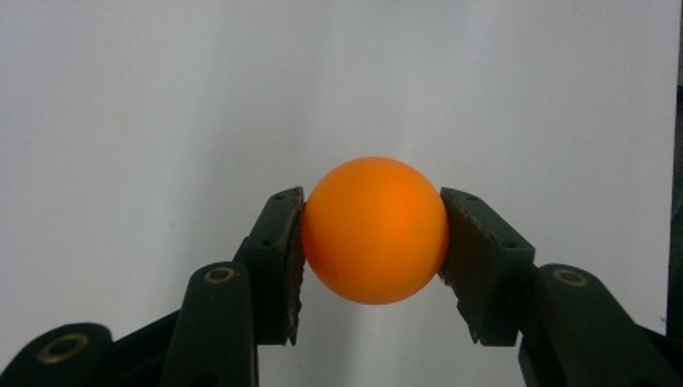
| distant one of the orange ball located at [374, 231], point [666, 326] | point [666, 326] |
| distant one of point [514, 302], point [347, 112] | point [347, 112] |
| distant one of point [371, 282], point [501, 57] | point [501, 57] |
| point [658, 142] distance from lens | 18 cm |
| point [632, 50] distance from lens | 19 cm |
